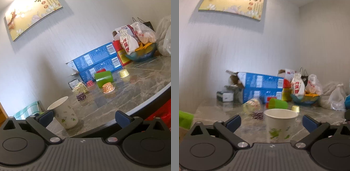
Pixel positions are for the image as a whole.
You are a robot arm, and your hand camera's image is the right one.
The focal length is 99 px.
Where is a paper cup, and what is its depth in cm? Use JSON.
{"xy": [280, 124], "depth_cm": 17.1}
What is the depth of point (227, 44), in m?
0.704
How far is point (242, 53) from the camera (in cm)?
79.3
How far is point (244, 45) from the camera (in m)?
0.791
